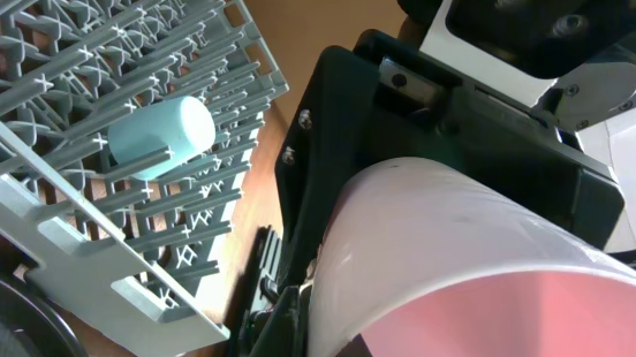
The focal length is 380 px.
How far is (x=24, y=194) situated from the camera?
0.795 feet

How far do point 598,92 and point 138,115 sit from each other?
37.3cm

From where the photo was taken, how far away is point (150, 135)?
36.3 cm

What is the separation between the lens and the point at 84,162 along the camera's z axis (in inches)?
14.10

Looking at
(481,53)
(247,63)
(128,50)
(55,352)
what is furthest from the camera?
(247,63)

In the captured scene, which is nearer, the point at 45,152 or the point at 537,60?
the point at 537,60

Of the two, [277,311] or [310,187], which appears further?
[310,187]

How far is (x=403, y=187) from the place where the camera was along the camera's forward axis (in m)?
0.107

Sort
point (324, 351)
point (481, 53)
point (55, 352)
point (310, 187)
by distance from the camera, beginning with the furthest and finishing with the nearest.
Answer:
point (55, 352) → point (481, 53) → point (310, 187) → point (324, 351)

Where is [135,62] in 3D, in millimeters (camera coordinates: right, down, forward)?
(-225, -143, 455)

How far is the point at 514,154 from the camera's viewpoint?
0.141 meters

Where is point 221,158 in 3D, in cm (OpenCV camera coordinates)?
(-14.1, -2.9, 54.6)

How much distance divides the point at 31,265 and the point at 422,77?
30.8 cm

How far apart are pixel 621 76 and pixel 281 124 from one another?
721 mm

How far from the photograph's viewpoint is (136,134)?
0.366 meters

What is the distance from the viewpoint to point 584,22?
0.368 feet

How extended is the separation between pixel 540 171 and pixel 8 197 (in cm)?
30.0

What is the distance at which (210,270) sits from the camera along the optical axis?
368 millimetres

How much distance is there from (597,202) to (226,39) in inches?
22.76

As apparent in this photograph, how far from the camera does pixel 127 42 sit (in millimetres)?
449

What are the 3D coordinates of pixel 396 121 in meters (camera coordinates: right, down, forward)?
(0.031, -0.022, 0.146)

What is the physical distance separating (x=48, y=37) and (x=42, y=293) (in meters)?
0.239
